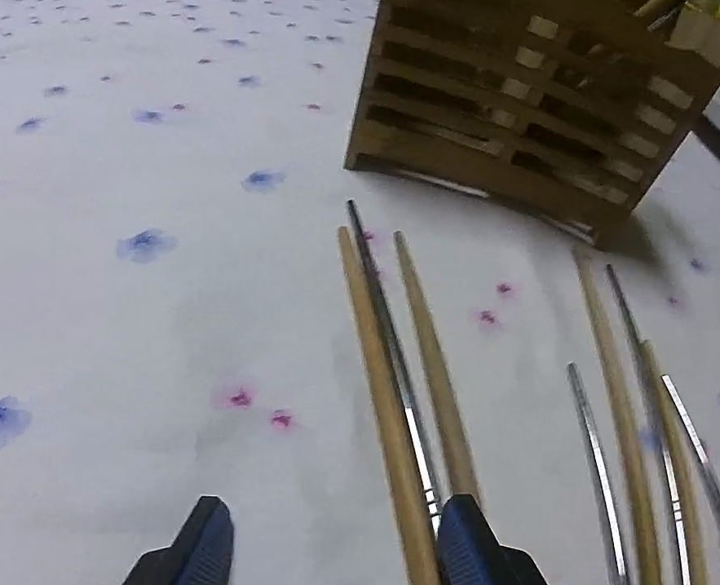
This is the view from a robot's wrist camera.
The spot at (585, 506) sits 5.6in from the camera.
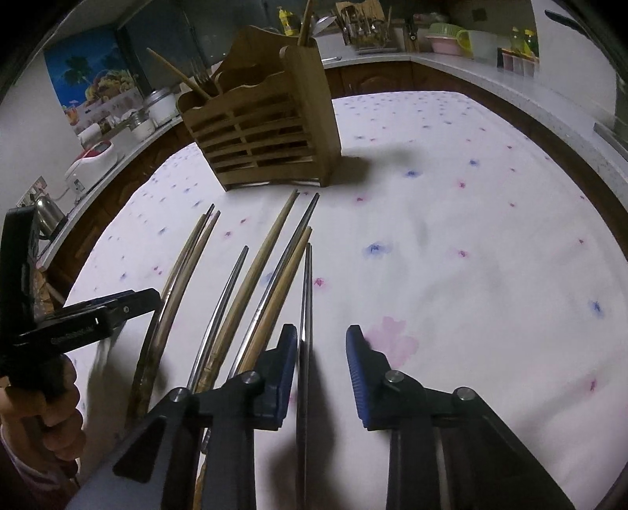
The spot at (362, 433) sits 3.7in from the camera.
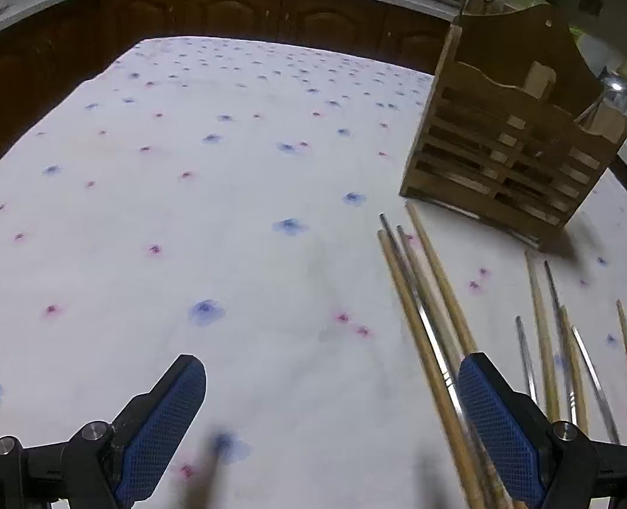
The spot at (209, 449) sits 5.3in from the camera.
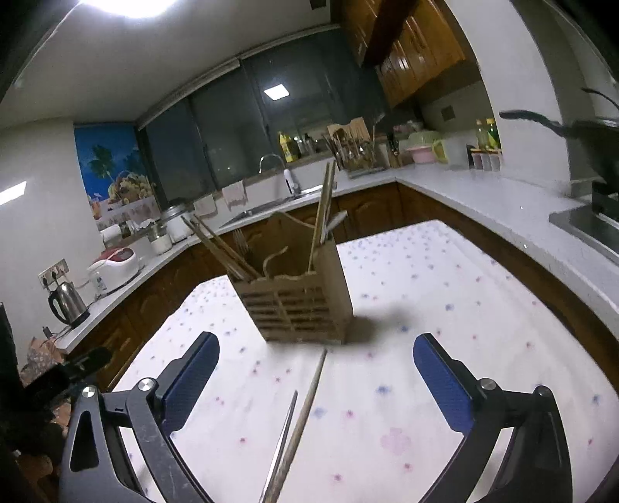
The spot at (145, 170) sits 73.8in from the camera.
